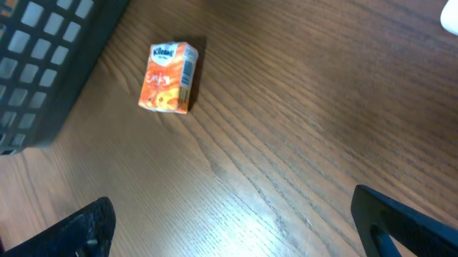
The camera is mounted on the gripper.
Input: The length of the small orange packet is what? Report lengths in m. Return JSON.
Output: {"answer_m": 0.077}
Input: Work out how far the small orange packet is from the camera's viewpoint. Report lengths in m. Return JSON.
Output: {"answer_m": 0.249}
